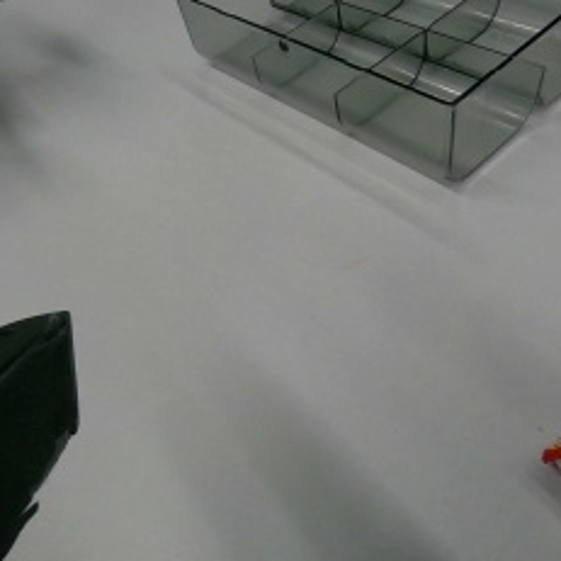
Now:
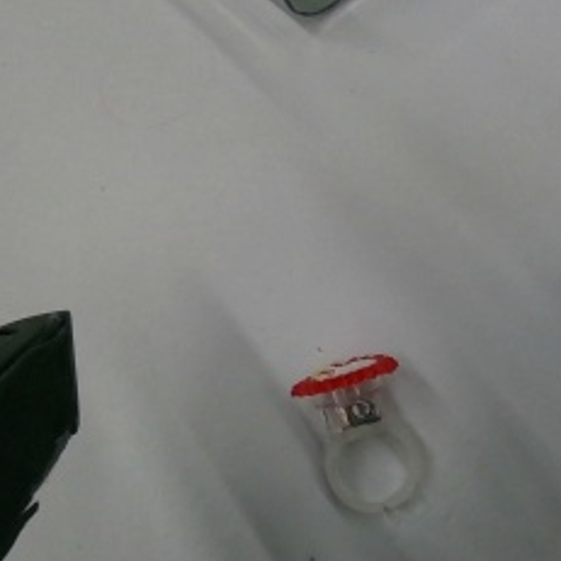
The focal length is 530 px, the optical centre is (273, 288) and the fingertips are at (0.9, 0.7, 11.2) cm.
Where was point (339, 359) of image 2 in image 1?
out of view
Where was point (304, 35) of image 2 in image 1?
[452, 194]
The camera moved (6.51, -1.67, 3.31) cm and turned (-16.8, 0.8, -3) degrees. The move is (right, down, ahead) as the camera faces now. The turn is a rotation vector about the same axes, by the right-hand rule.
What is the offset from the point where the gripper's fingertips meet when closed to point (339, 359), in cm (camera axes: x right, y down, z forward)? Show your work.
In image 1: out of view, so can't triangulate
Depth by eye ≈ 12.9 cm
Right of the camera = (x - centre x) · depth / focal length = (339 - 273) · 12.9 / 530 = 1.6 cm
Down from the camera = (y - centre y) · depth / focal length = (359 - 288) · 12.9 / 530 = 1.7 cm
From the fingertips = (right, down, depth) - fingertips = (1.6, 1.7, 12.9) - (0.9, 0.7, 11.2) = (0.7, 1.0, 1.7) cm
Is that point where the fingertips would close? maybe
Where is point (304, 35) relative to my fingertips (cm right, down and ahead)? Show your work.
In image 1: (452, 194)
Lens distortion: small
With the camera's turn undone = (452, 194) rotated by (16.8, -0.8, 3) degrees = (471, 31)
Shift in x = 471 - 304 = 167 px
Pixels from centre = 471 - 273 = 198 px
Depth = (focal length · move right - pixels from centre · move ahead) / shift = (530 · 6.51 - 198 · 3.31) / 167 = (3450.3 - 655.38) / 167 = 2794.92 / 167 = 16.7 cm
Right of the camera = (x - centre x) · depth / focal length = (304 - 273) · 16.7 / 530 = 1.0 cm
Down from the camera = (y - centre y) · depth / focal length = (35 - 288) · 16.7 / 530 = -8.0 cm
From the fingertips = (right, down, depth) - fingertips = (1.0, -8.0, 16.7) - (0.9, 0.7, 11.2) = (0.1, -8.7, 5.5) cm
Is that point where the fingertips would close? no
